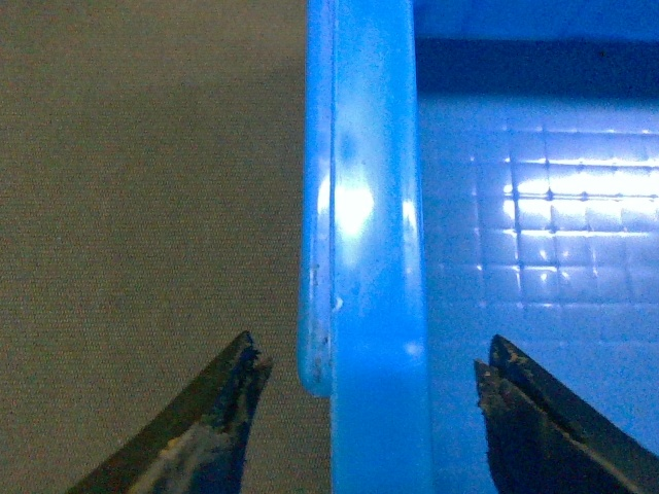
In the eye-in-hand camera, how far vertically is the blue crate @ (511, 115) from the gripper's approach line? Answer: Up by 1.6 centimetres
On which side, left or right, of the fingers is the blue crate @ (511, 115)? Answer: Right
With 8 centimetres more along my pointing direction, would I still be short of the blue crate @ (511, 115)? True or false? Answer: True
